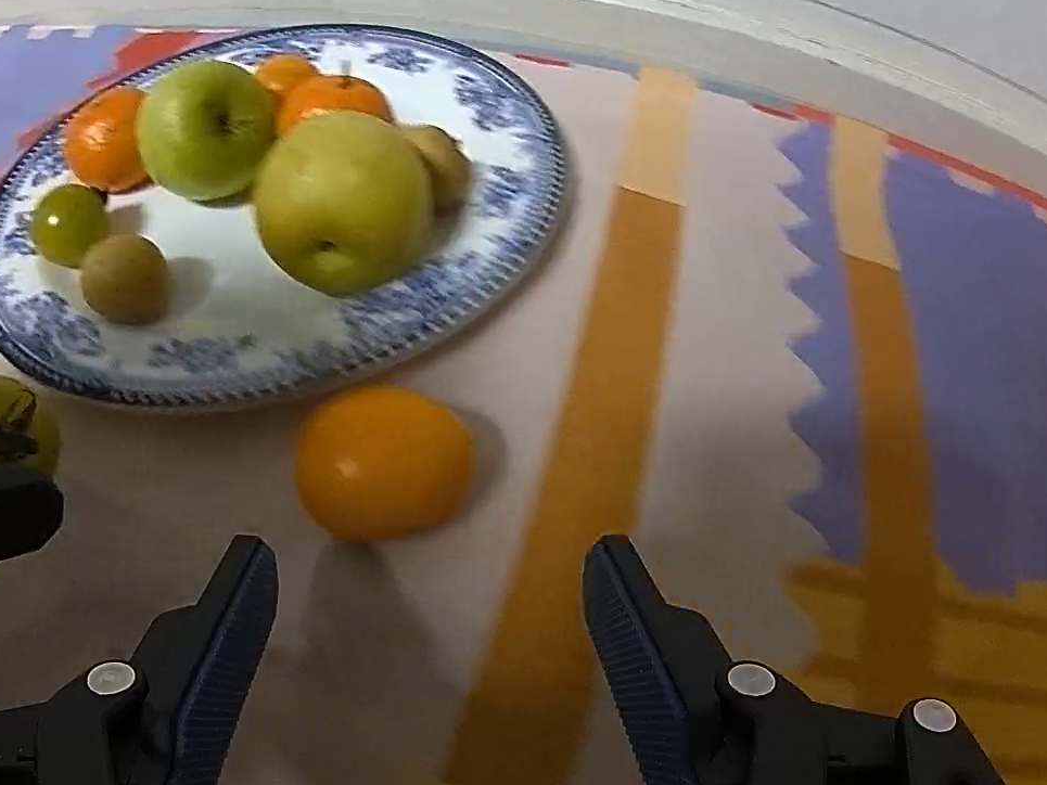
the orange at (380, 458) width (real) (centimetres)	3.8
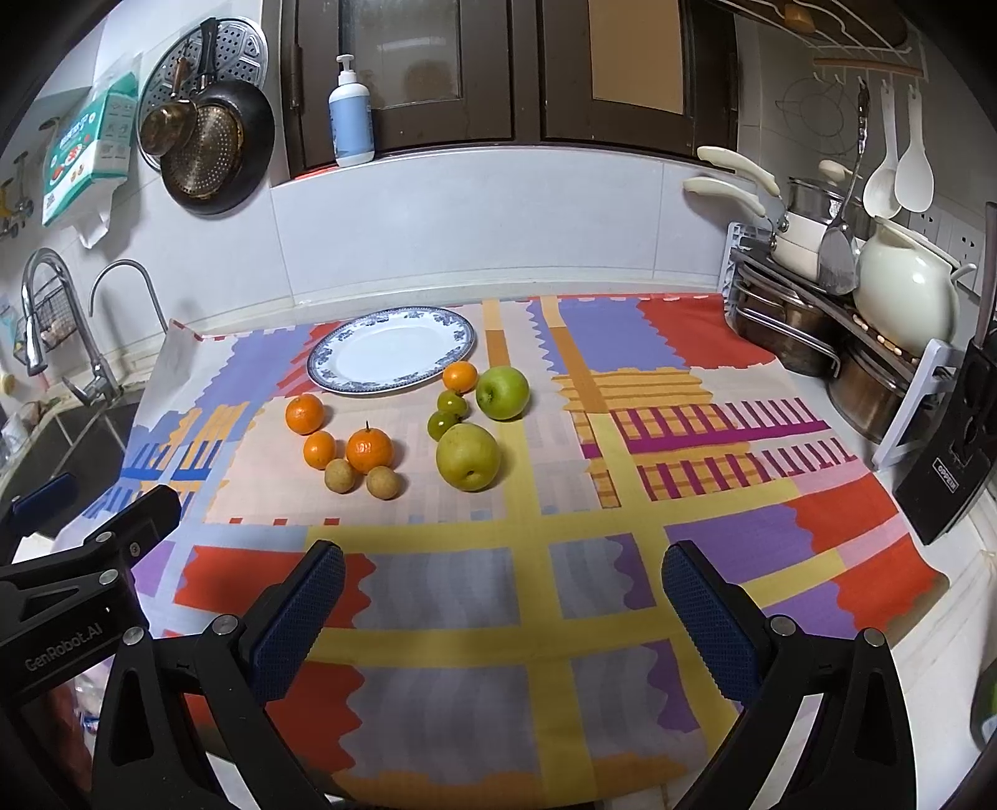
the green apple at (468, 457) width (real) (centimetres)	4.9
